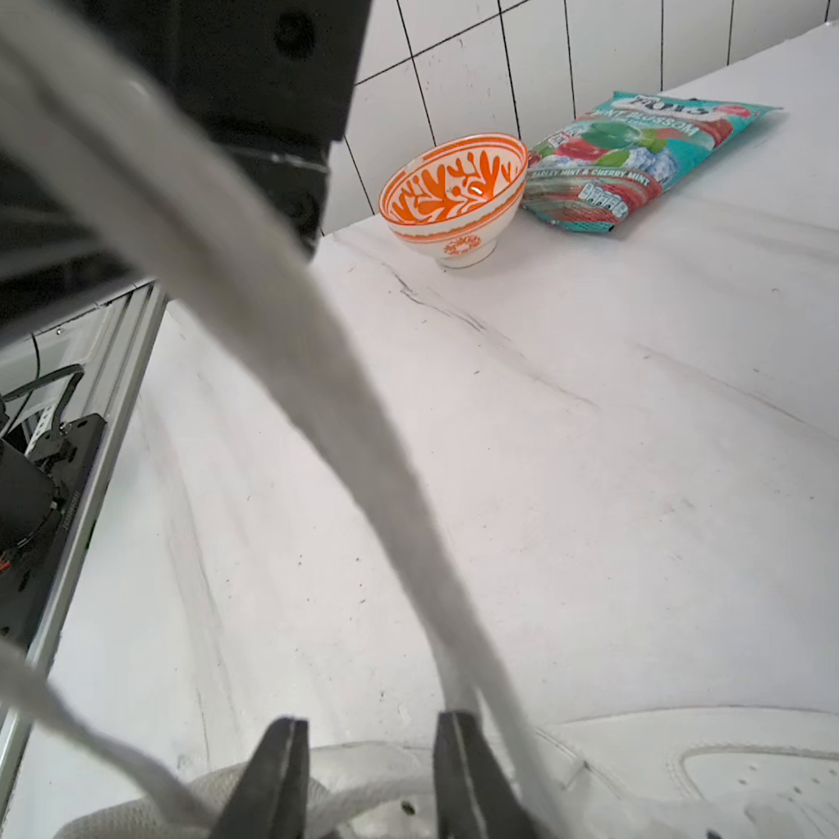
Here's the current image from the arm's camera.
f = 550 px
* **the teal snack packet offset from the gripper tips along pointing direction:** 0.381 m.
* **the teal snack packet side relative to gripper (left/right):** Right.
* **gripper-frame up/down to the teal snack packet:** Up 0.073 m.
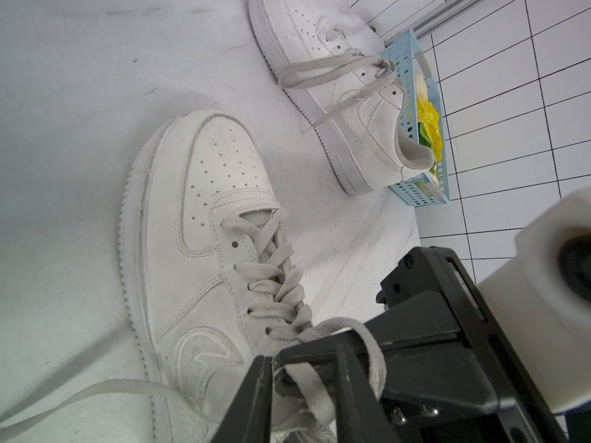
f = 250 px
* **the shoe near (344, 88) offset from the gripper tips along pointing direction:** 0.250 m.
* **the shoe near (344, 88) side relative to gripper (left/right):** Right.
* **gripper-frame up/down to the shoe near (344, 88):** Up 0.088 m.
